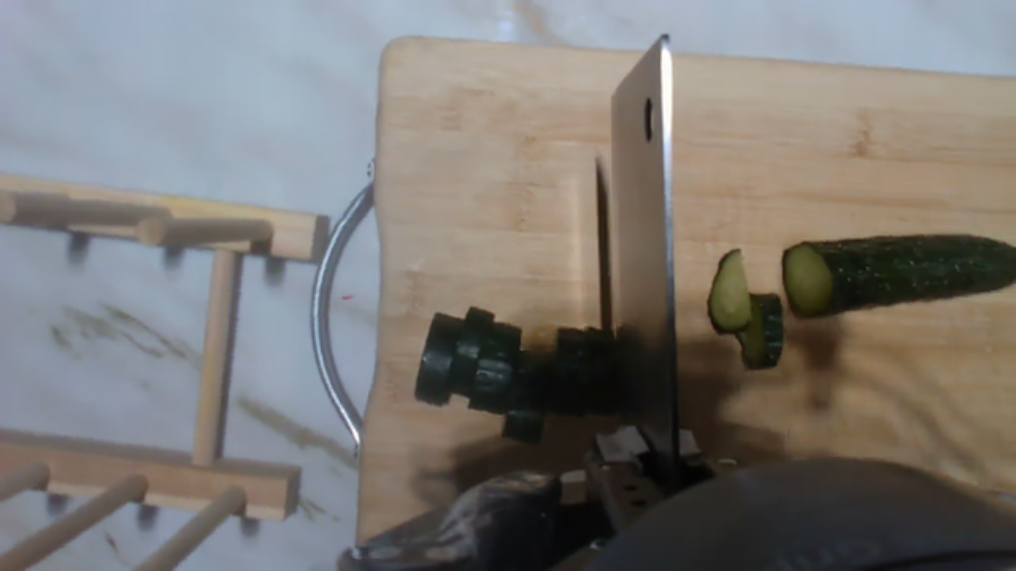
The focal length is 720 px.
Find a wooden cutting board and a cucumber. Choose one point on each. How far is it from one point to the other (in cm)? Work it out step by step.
Wooden cutting board: pixel (827, 151), depth ≈ 30.5 cm
Cucumber: pixel (883, 270), depth ≈ 27.9 cm
Offset in the image plane ≈ 5.2 cm
Depth offset = 30.5 - 27.9 = 2.6 cm
Distance = √(offset in the image plane² + depth offset²) = √(5.2² + 2.6²) = 5.8 cm
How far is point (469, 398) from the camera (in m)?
0.28
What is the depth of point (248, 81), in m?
0.32
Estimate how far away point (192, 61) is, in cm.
31.8
